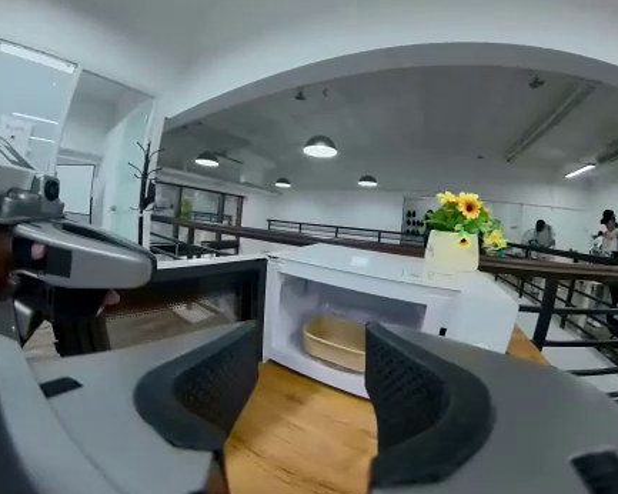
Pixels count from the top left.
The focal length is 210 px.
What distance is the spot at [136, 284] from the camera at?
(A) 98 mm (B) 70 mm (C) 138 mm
C
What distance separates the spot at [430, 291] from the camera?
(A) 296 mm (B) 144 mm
A
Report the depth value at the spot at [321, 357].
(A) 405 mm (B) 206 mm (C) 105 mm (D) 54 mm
A
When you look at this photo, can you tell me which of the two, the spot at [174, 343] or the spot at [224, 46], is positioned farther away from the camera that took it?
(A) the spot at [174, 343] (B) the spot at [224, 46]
B
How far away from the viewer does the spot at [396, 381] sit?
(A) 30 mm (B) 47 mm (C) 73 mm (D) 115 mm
C
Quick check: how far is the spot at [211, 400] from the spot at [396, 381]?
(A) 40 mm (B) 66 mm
B
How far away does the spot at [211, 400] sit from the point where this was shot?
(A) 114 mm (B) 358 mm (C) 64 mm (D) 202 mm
C
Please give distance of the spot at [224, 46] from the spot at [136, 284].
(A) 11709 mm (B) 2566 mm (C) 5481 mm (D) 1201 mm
B
